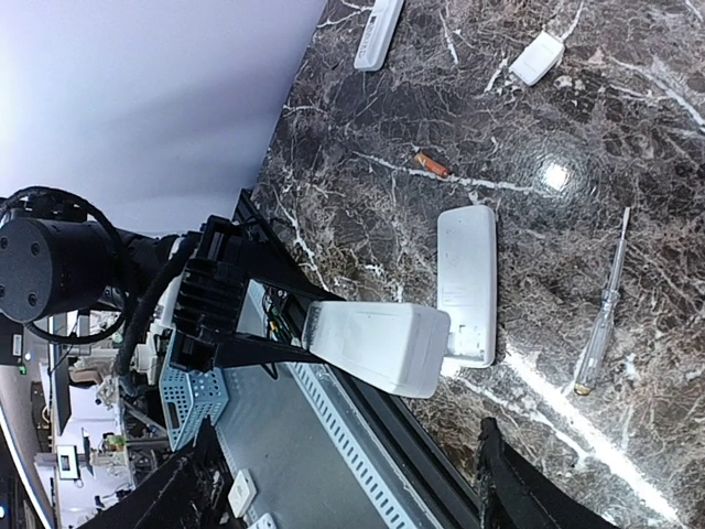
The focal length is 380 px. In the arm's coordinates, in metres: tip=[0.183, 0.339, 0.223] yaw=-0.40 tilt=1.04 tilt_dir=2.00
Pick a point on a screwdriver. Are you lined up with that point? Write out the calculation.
Screwdriver: at (600, 335)
Going straight down, the gripper lands at: (577, 372)
Offset right in the image ≈ 0.018 m
Offset up in the image ≈ 0.025 m
Image right, in the arm's axes = (cos(yaw), sin(yaw)) = (cos(-0.40), sin(-0.40)) = (0.921, -0.389)
Image up, in the arm's axes = (-sin(yaw), cos(yaw)) = (0.389, 0.921)
Move = offset right × image right + offset up × image up = 0.018 × (0.921, -0.389) + 0.025 × (0.389, 0.921) = (0.026, 0.016) m
Target = tip + move = (0.183, 0.339) + (0.026, 0.016) = (0.209, 0.355) m
Length of the move = √(0.026² + 0.016²) = 0.031 m
Lined up (within 0.02 m)? 0.031 ≥ 0.02, so no
